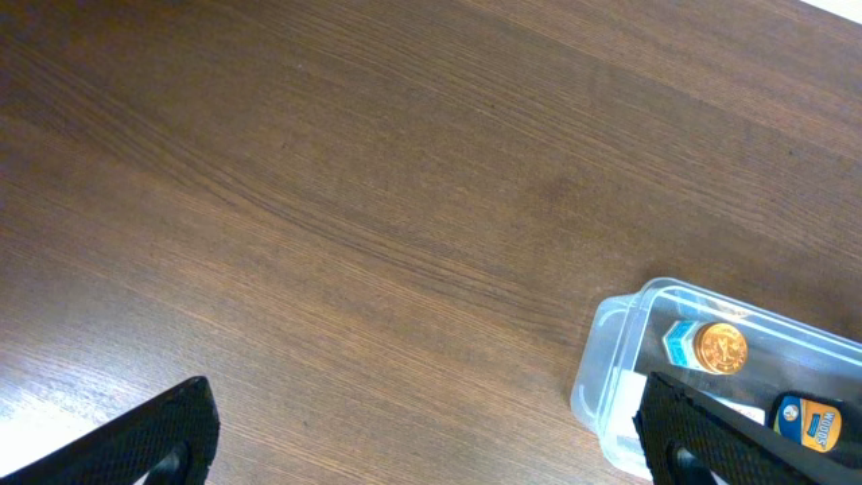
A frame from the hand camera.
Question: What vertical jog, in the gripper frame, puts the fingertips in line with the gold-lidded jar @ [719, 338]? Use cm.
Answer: down 14.5 centimetres

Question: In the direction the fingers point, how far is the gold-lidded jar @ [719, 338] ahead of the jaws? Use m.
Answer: 0.203 metres

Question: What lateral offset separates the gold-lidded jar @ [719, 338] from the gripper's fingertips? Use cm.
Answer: right 22.6 centimetres

